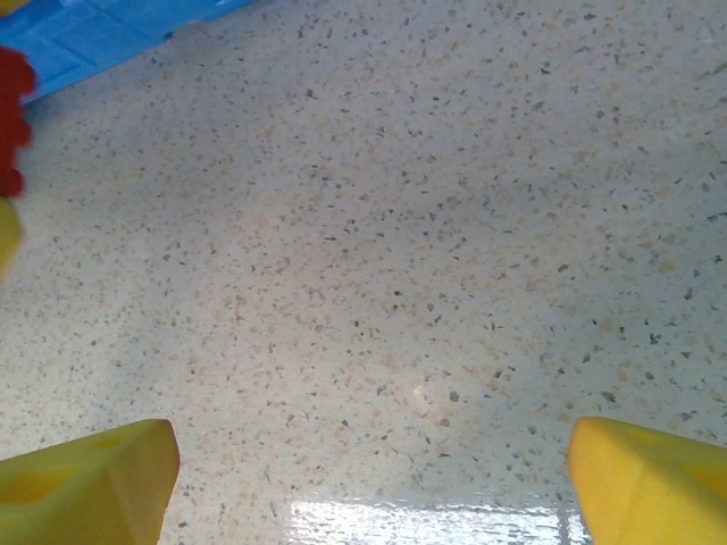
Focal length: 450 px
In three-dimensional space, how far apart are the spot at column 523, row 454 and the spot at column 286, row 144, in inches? approximately 6 inches
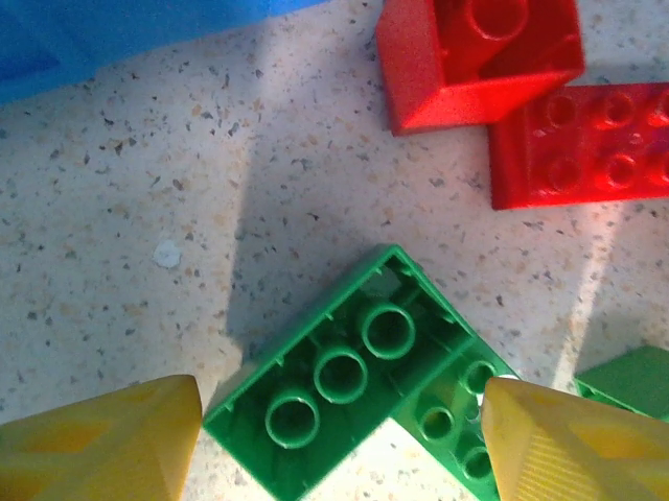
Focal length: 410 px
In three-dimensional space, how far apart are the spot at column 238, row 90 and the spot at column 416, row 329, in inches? approximately 3 inches
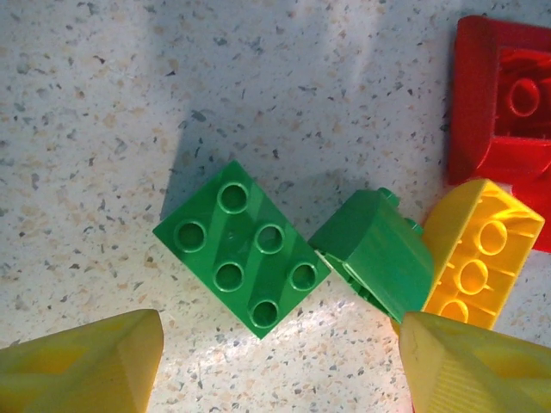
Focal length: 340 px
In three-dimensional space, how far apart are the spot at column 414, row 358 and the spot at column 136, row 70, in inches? approximately 5 inches
